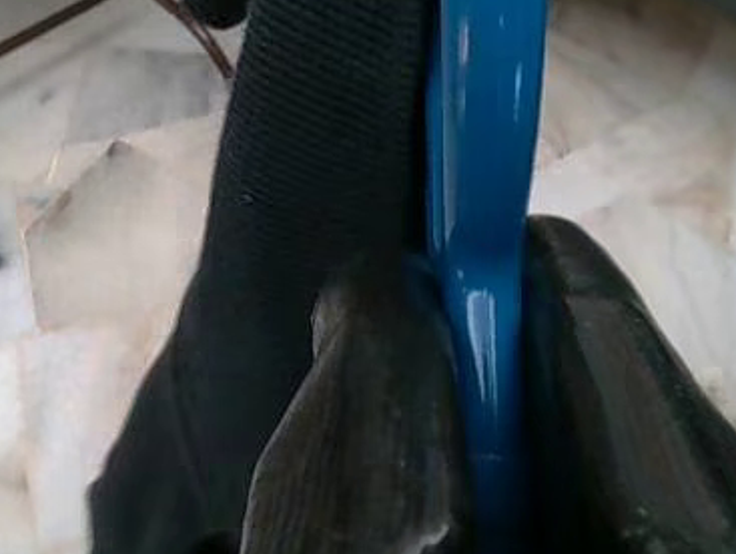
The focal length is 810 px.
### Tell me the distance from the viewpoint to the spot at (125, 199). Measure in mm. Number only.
1109

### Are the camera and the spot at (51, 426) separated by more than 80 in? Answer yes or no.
No.

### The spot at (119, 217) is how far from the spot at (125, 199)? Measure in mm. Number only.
34

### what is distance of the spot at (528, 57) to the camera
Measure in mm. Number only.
71

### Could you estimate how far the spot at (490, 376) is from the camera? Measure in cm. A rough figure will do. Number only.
7

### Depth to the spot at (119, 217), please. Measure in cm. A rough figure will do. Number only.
109

